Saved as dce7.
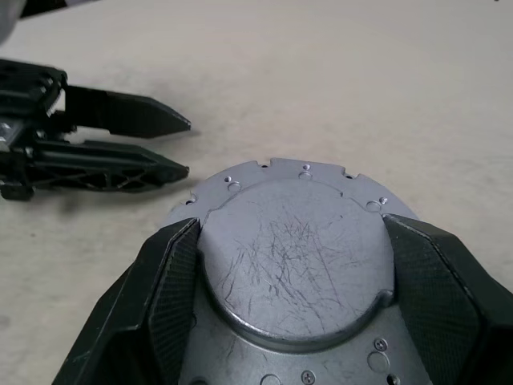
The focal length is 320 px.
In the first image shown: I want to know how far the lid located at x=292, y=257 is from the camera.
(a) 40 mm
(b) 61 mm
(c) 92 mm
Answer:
(c)
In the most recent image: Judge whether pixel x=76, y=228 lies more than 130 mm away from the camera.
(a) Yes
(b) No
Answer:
(a)
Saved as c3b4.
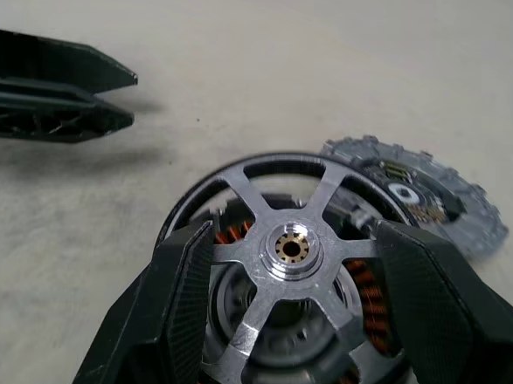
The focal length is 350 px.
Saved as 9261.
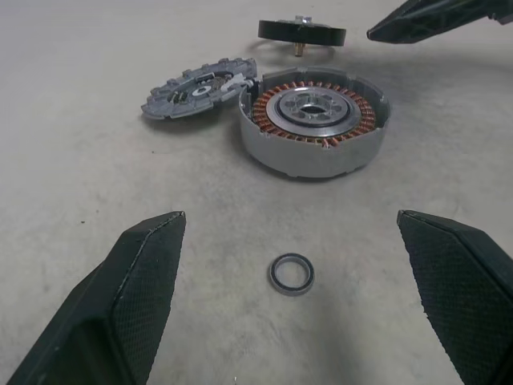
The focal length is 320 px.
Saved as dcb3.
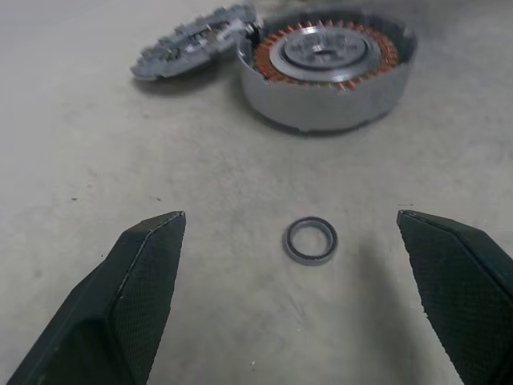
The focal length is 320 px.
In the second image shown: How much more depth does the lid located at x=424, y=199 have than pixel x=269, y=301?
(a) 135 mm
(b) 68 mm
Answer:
(b)
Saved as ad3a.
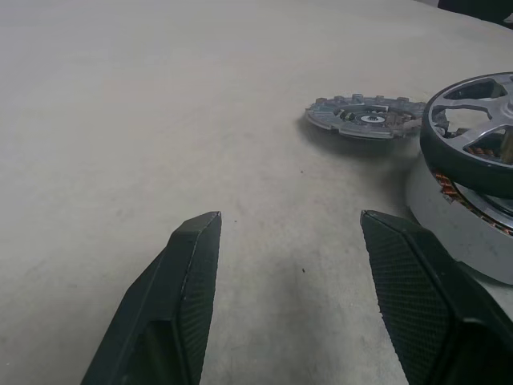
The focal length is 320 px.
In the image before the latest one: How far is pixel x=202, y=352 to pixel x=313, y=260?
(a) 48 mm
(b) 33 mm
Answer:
(a)
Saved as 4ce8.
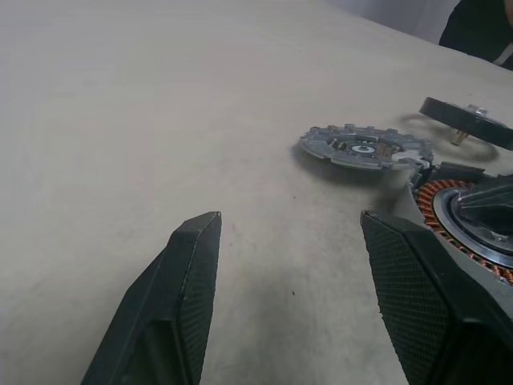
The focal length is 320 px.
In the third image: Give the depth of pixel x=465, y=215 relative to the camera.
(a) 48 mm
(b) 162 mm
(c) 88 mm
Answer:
(b)
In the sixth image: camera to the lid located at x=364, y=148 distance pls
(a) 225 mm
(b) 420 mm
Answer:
(a)
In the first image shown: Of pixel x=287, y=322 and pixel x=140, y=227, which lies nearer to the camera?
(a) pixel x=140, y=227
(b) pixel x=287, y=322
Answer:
(b)
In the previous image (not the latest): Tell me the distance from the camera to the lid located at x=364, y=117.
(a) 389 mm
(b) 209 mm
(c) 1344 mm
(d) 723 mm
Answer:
(b)
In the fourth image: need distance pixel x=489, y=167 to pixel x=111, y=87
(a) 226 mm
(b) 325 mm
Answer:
(a)
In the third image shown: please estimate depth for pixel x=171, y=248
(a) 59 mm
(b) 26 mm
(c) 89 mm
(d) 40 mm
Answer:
(c)
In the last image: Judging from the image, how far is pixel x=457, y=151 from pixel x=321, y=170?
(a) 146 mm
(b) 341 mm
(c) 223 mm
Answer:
(a)
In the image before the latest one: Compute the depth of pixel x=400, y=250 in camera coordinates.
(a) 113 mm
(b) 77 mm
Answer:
(b)
